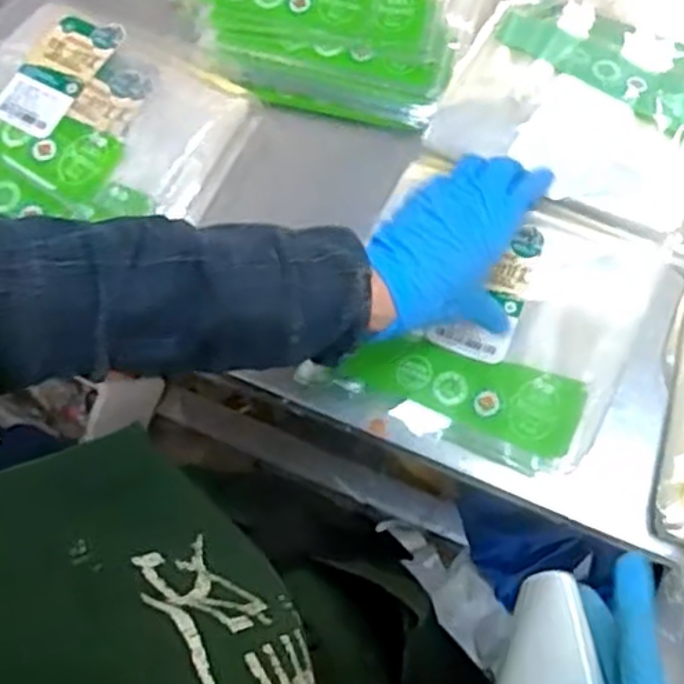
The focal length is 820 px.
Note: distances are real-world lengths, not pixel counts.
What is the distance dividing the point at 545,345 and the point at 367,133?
0.242 meters

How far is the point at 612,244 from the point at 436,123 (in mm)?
178

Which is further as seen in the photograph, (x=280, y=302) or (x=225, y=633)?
(x=280, y=302)

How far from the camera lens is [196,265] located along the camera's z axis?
45.8 cm

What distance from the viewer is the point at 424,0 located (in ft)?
2.228

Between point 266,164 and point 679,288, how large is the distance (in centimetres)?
35.7

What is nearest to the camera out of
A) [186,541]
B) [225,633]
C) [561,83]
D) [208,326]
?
[225,633]

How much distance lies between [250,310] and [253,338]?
1.5 cm

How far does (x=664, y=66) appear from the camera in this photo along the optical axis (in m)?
0.656

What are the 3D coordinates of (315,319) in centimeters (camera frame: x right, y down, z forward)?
(-1.2, -1.4, 47.4)

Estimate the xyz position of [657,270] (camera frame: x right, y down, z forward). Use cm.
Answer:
(24.2, -5.4, 59.7)

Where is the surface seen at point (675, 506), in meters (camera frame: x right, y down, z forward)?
(0.217, 0.108, 0.516)

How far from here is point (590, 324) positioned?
0.590 meters

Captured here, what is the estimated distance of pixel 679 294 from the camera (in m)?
0.589

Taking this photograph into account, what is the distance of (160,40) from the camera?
70.1 cm

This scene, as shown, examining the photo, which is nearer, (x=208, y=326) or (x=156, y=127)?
(x=208, y=326)

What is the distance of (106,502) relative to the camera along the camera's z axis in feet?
1.124

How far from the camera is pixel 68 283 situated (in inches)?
17.23

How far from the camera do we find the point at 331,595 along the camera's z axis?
504mm

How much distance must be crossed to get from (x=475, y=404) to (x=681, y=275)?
0.625 feet

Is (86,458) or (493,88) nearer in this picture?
(86,458)

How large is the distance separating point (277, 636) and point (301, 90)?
1.568ft

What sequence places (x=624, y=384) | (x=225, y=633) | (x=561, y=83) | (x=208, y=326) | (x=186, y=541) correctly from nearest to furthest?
(x=225, y=633)
(x=186, y=541)
(x=208, y=326)
(x=624, y=384)
(x=561, y=83)
